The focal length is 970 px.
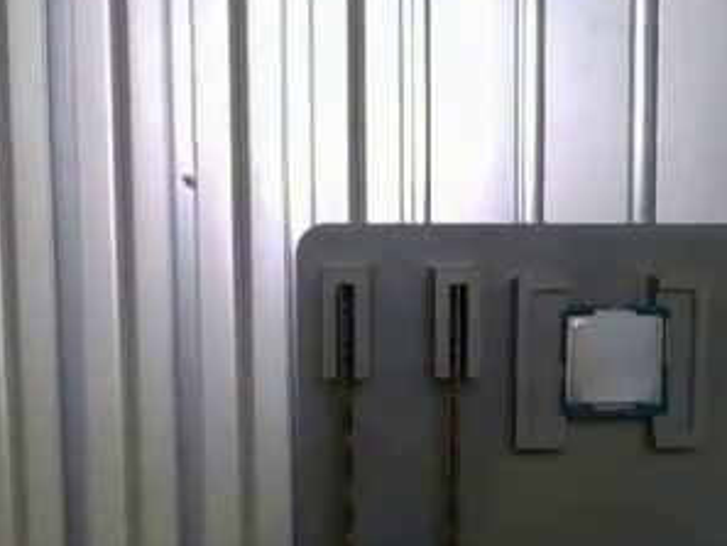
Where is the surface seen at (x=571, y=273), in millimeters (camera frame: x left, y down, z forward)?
(-70, 0, 326)

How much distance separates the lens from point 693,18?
33.5 centimetres

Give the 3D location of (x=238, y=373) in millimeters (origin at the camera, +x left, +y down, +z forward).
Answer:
(43, 35, 334)

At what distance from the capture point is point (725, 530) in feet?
1.083

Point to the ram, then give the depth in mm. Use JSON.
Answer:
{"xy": [454, 488], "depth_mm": 325}

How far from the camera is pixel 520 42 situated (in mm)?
334

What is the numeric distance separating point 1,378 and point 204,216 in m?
0.090

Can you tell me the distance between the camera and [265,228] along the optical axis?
33.4 centimetres

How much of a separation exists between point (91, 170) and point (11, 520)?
125 millimetres

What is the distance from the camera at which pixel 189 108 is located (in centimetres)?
33.3

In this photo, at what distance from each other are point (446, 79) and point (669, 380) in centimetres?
12.6

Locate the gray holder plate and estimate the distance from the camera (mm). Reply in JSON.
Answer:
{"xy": [701, 534], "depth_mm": 330}

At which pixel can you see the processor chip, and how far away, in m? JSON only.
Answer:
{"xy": [615, 361], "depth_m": 0.318}

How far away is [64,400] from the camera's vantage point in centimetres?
33.3

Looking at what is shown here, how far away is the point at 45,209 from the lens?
0.333 meters

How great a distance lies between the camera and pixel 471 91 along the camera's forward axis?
33.4cm

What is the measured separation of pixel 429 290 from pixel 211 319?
7.5 centimetres
